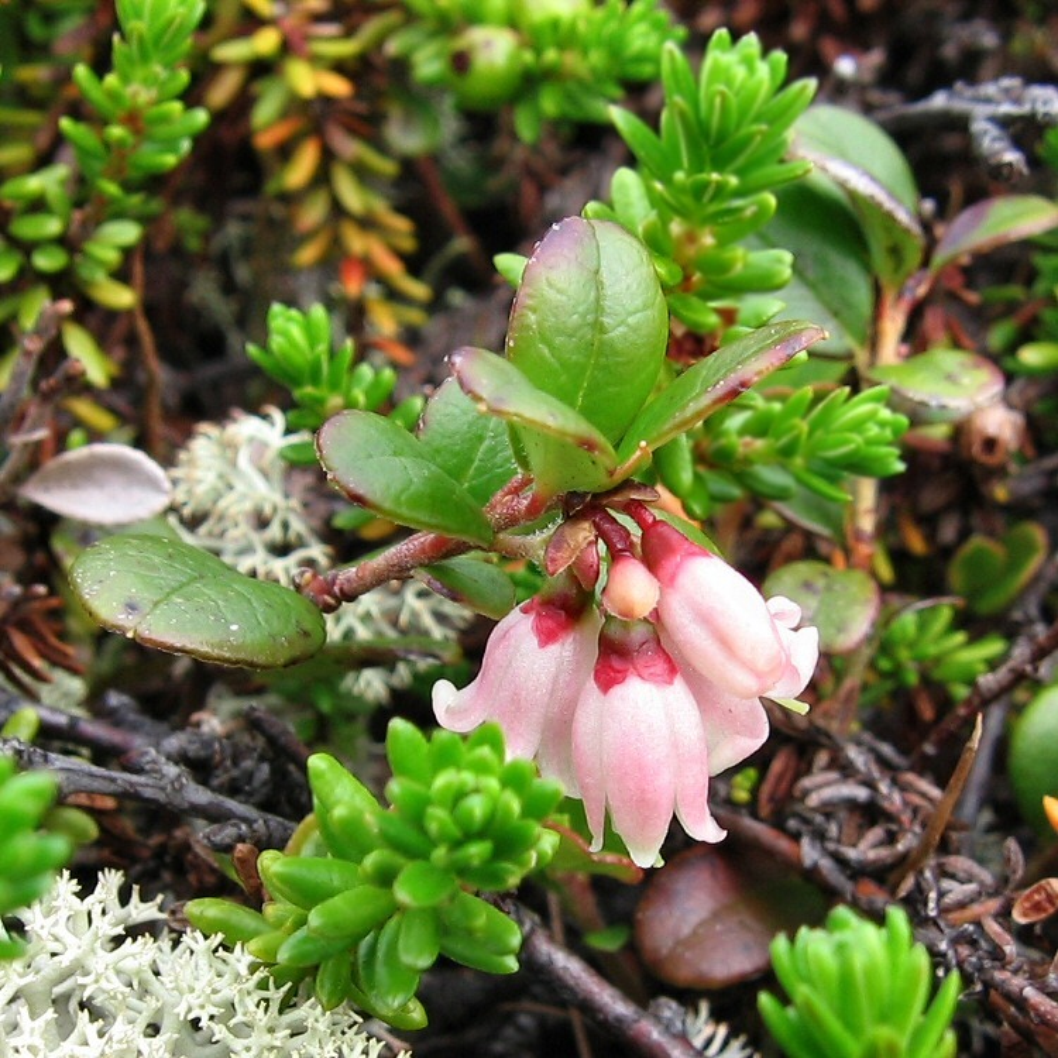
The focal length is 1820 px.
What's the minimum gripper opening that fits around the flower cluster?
~1.1 centimetres

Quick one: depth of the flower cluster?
~5.2 centimetres

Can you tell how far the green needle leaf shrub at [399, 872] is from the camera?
~5.1 centimetres

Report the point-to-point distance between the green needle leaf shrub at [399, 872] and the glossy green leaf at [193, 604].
~1.1 centimetres

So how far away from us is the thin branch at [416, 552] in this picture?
~5.9 centimetres

